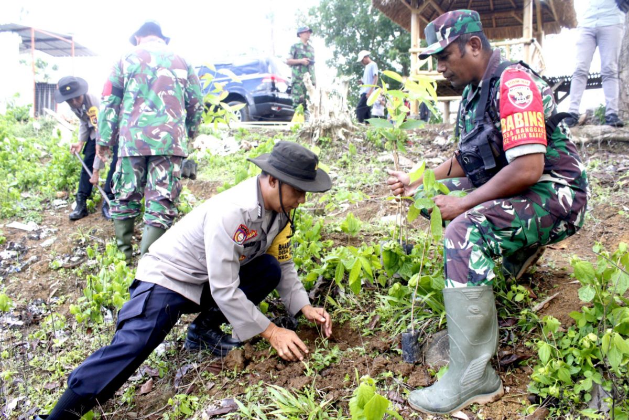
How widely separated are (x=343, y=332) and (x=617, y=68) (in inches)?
167

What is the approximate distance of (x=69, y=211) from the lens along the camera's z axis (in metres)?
5.53

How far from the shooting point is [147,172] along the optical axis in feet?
12.9

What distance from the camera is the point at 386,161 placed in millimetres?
5676

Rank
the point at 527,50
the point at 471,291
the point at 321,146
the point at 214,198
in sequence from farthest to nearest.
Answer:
the point at 527,50
the point at 321,146
the point at 214,198
the point at 471,291

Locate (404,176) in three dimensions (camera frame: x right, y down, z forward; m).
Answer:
(0.44, -0.16, 2.42)

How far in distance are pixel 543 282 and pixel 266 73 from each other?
28.8 ft

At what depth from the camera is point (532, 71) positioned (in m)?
2.22

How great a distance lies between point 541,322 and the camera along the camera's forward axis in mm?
2316

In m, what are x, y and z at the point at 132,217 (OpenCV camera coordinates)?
(-1.49, 0.06, 4.09)

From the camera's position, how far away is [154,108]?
383 centimetres

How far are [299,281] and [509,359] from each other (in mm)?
1145

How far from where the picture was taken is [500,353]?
2.26 m

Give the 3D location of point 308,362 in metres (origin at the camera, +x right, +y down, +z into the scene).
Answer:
(-0.03, 0.75, 2.45)

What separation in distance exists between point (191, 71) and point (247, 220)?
7.63 ft

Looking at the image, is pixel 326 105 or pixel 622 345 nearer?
pixel 622 345

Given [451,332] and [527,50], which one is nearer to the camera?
[451,332]

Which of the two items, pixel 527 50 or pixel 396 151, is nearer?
pixel 396 151

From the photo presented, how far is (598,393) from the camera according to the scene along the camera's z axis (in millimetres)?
1907

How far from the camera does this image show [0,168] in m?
6.38

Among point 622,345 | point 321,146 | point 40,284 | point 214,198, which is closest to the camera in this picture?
point 622,345

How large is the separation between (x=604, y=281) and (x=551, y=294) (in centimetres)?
53

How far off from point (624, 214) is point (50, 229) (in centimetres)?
514
